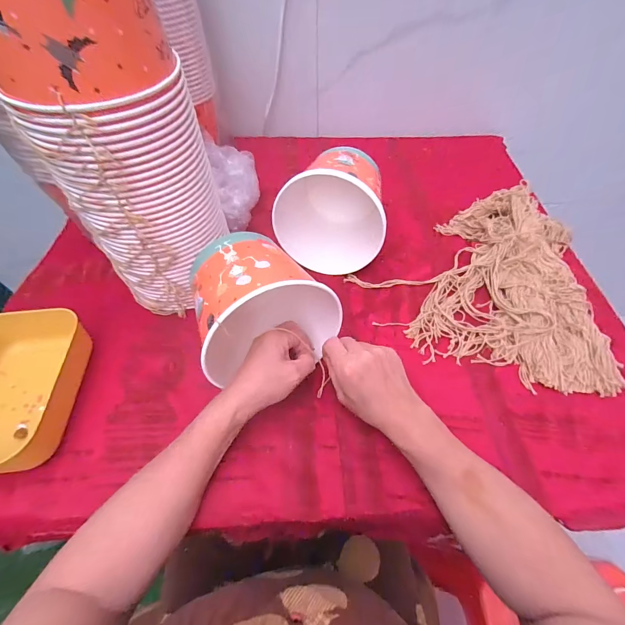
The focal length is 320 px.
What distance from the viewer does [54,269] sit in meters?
0.531

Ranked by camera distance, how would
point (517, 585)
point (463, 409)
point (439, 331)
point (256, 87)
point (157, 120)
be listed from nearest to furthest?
1. point (517, 585)
2. point (157, 120)
3. point (463, 409)
4. point (439, 331)
5. point (256, 87)

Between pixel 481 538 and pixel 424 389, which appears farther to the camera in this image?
pixel 424 389

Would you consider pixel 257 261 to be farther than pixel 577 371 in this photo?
No

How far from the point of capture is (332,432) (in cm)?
37.9

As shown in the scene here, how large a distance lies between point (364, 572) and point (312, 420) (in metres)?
0.265

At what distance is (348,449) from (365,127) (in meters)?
0.750

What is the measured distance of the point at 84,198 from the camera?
12.99 inches

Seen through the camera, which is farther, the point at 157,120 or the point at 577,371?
the point at 577,371

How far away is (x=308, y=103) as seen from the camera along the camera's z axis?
0.757m

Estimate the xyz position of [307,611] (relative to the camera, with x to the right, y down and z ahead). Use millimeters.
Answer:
(-4, 240, 260)

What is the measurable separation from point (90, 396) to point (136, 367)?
0.058 metres

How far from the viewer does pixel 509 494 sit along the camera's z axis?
301 millimetres

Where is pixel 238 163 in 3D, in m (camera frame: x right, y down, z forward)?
(-0.125, -0.250, 0.541)

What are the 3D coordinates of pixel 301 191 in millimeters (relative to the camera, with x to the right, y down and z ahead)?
(-19, -211, 563)

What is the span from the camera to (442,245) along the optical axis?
568 mm

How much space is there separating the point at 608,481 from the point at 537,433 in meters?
0.073

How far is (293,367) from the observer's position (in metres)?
0.347

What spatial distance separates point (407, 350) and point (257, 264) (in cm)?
23.8

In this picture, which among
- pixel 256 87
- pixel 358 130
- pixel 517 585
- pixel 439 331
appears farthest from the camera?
pixel 358 130

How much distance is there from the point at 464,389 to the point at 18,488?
524 millimetres

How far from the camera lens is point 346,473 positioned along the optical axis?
0.352 meters

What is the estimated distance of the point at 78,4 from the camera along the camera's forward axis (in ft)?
0.748
